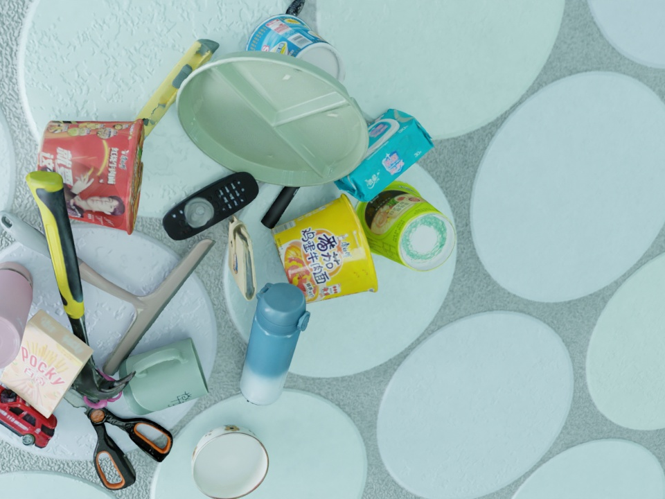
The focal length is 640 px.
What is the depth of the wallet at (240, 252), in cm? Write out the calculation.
Endpoints: (234, 215), (245, 300)
True size ~ 11.1 cm
Apparent size = sqrt((245 - 234)**2 + (300 - 215)**2) = 86 px
Distance from the camera = focal length * true size / apparent size = 640 * 11.1 / 86 = 82.6 cm
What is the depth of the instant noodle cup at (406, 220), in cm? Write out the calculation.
Endpoints: (359, 201), (434, 268)
True size ~ 13.5 cm
Apparent size = sqrt((434 - 359)**2 + (268 - 201)**2) = 101 px
Distance from the camera = focal length * true size / apparent size = 640 * 13.5 / 101 = 85.5 cm
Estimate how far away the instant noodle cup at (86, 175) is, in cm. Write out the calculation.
Endpoints: (126, 121), (127, 234)
True size ~ 13.3 cm
Apparent size = sqrt((127 - 126)**2 + (234 - 121)**2) = 113 px
Distance from the camera = focal length * true size / apparent size = 640 * 13.3 / 113 = 75.3 cm
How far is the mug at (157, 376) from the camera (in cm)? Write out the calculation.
Endpoints: (122, 391), (201, 365)
True size ~ 11.1 cm
Apparent size = sqrt((201 - 122)**2 + (391 - 365)**2) = 83 px
Distance from the camera = focal length * true size / apparent size = 640 * 11.1 / 83 = 85.6 cm
